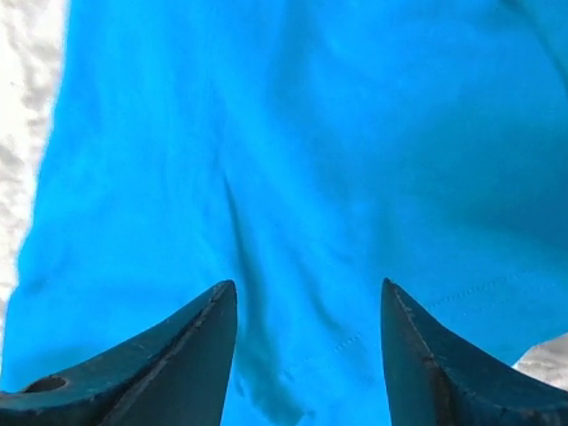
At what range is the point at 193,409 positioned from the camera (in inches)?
4.07

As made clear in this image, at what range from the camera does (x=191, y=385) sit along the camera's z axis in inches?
3.98

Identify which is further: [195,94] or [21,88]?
[21,88]

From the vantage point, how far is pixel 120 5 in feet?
0.658

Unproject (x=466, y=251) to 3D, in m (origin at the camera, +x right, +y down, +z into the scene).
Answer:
(0.067, 0.014, 0.180)

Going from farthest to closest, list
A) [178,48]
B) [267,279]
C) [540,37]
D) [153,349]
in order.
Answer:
[267,279] → [178,48] → [540,37] → [153,349]

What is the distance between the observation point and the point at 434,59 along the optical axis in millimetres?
164

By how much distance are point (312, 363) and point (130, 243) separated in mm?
101

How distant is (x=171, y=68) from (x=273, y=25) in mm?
46

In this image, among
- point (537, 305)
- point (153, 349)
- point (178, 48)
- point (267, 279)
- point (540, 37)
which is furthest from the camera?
point (267, 279)

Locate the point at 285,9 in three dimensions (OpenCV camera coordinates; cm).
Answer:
(0.1, -7.0, 17.6)

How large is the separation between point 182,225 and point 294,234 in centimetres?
5.2

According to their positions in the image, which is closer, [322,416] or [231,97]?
[231,97]

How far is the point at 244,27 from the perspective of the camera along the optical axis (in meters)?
0.184

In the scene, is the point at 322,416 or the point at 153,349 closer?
the point at 153,349

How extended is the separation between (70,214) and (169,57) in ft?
0.317

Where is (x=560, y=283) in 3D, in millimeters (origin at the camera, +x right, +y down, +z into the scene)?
(98, 25, 170)

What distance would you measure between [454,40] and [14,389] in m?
0.313

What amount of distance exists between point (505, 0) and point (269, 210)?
11.2 centimetres

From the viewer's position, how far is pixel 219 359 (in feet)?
0.417

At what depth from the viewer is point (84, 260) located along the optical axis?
0.257 metres

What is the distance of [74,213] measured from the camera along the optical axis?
0.247 m

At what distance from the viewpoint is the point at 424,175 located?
0.586 feet
